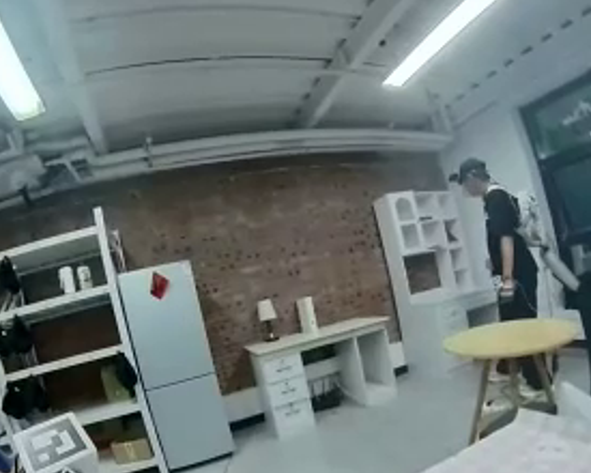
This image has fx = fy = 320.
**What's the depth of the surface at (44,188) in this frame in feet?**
It's about 8.0 feet away.

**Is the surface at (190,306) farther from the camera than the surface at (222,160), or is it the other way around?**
The surface at (222,160) lies farther out.

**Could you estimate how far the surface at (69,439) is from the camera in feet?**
Approximately 0.7 feet.

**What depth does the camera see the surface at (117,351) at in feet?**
I'd say 6.1 feet.

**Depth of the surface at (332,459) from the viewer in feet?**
Depth: 5.7 feet.

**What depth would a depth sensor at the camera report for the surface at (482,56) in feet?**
I'd estimate 9.5 feet.

